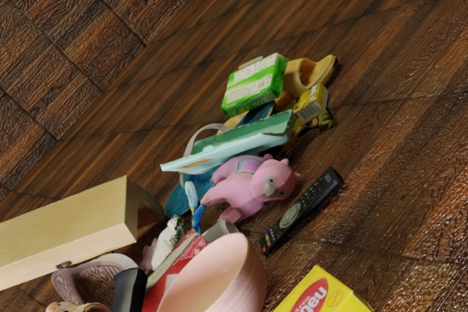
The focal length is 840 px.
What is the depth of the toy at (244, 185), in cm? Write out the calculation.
Edge pixels: (202, 205), (288, 160)
True span parallel to the image plane ≈ 14.2 cm
Span in the image = √((288 − 202)² + (205 − 160)²) = 97 px
Depth = focal length × true span / span in the image = 840 × 14.2 / 97 = 123.0 cm
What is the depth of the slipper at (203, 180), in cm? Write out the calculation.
Edge pixels: (268, 103), (170, 216)
True span parallel to the image plane ≈ 25.2 cm
Span in the image = √((268 − 170)² + (216 − 103)²) = 150 px
Depth = focal length × true span / span in the image = 840 × 25.2 / 150 = 141.1 cm
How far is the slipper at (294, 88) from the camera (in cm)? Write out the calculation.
Edge pixels: (225, 122), (331, 122)
True span parallel to the image plane ≈ 18.5 cm
Span in the image = 331 − 225 = 106 px
Depth = focal length × true span / span in the image = 840 × 18.5 / 106 = 146.6 cm
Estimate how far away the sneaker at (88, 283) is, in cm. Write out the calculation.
Edge pixels: (56, 291), (138, 265)
True span parallel to the image plane ≈ 14.1 cm
Span in the image = √((138 − 56)² + (291 − 265)²) = 86 px
Depth = focal length × true span / span in the image = 840 × 14.1 / 86 = 137.7 cm
